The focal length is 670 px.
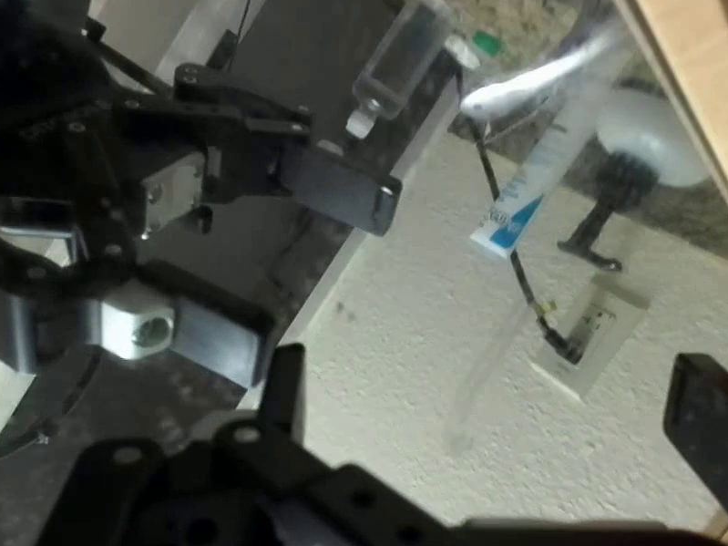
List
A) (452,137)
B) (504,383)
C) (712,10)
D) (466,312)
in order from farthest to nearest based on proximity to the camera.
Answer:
(452,137) > (466,312) > (504,383) > (712,10)

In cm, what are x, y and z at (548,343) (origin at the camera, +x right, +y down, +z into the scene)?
(20.3, 7.8, 73.5)

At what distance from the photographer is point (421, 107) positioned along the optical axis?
100.5 centimetres

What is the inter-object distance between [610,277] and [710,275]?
0.097 m

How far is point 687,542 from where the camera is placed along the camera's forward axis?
91 mm

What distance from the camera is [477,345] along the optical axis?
79.1 centimetres

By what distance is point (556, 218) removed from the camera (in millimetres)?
786

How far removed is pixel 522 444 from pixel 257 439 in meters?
0.649

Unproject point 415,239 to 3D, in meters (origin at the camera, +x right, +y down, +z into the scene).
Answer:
(0.070, -0.046, 0.914)

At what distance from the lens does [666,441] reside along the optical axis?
0.628 meters

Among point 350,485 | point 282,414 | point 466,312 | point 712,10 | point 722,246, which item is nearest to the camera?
point 350,485

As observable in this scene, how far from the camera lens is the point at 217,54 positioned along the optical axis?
1.848 metres

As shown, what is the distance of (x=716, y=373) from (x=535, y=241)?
666 mm

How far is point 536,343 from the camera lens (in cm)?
74.5

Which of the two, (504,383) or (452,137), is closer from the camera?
(504,383)

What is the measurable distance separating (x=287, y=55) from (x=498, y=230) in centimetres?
144.8

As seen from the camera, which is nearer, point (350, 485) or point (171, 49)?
point (350, 485)

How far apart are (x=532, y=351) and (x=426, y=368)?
139mm

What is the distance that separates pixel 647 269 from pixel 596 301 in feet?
0.200

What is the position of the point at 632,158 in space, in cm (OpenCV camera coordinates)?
(13.8, -5.9, 34.5)

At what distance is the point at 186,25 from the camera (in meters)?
1.859

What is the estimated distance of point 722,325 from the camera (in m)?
0.634

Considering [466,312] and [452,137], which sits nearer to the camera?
[466,312]
